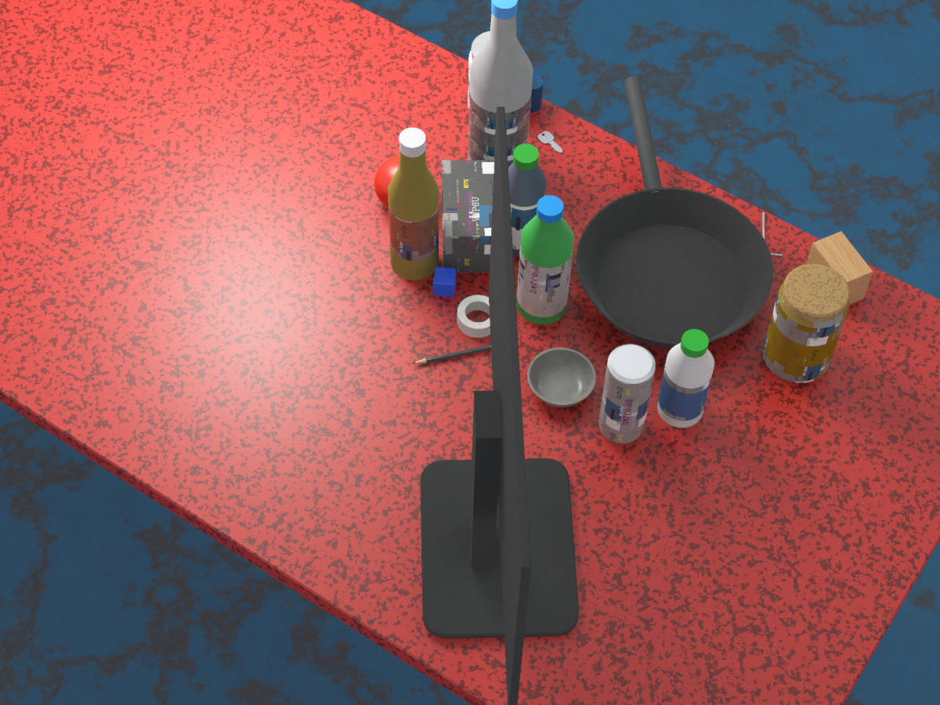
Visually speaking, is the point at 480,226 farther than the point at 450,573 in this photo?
Yes

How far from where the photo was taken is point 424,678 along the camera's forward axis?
266.9 cm

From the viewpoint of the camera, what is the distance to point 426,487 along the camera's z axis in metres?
1.928

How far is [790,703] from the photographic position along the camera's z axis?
70.83 inches

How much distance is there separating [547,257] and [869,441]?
1.423ft

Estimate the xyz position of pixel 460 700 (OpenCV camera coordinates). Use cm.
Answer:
(-1.5, 54.3, 264.9)

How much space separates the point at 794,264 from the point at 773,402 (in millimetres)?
211

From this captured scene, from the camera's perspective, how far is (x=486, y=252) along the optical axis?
6.823 ft

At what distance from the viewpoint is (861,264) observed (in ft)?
6.758

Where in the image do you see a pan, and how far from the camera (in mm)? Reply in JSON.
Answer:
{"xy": [671, 256], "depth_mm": 2127}

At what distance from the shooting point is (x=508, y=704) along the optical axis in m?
1.628

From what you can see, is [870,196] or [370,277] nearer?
[370,277]

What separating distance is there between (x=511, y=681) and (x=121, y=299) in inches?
30.67

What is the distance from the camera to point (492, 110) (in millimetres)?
2062

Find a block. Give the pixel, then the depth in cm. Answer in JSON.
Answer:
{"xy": [844, 262], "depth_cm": 206.1}

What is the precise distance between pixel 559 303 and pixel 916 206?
1408mm

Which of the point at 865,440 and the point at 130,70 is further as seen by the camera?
the point at 130,70

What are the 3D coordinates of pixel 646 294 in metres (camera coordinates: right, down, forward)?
(0.218, -0.071, 2.093)

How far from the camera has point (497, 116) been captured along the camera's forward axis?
166.4 centimetres
